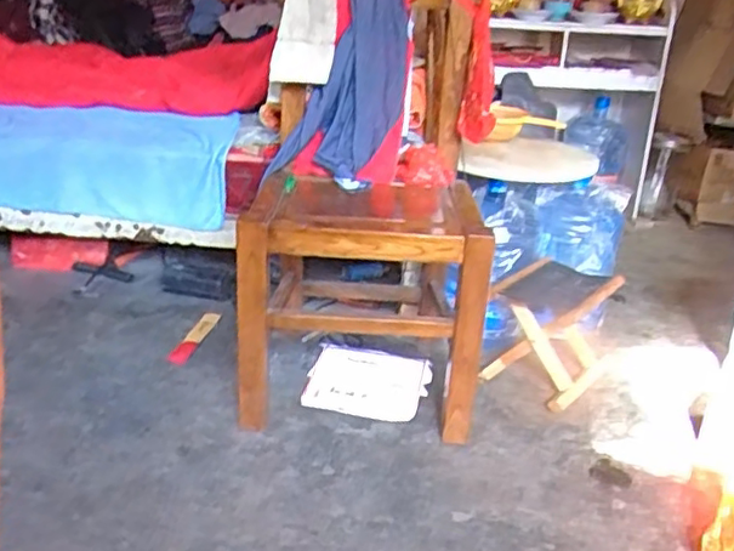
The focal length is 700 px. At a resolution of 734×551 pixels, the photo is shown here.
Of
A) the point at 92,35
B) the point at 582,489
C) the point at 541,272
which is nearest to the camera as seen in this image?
the point at 582,489

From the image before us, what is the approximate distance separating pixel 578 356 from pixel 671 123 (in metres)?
1.116

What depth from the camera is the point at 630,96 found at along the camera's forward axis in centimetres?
251.1

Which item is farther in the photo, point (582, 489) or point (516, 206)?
point (516, 206)

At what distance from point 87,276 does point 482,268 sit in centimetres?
119.6

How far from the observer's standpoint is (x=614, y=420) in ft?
5.134

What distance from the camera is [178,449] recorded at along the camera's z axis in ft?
4.711

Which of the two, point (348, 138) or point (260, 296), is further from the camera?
point (348, 138)

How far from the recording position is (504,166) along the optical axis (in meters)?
1.852

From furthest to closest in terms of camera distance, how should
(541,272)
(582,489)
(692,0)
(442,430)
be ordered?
(692,0)
(541,272)
(442,430)
(582,489)

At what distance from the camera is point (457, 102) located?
151.1 cm

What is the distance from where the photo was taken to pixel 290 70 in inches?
59.05

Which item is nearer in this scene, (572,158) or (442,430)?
(442,430)

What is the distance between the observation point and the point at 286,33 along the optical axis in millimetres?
1454

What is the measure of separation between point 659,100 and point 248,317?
176.8 centimetres

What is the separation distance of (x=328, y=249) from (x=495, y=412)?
58.3 cm

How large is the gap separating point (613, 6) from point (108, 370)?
194.8cm

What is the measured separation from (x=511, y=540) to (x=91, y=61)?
1.904m

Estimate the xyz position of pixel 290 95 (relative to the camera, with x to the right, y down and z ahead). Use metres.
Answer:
(-0.162, -0.383, 1.487)

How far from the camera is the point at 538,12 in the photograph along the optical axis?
2432 mm

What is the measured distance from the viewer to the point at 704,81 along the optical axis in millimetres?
2277

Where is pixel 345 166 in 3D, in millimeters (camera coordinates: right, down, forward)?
(-49, -243, 1566)

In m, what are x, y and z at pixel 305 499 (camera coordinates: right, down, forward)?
(-0.118, 0.426, 1.331)
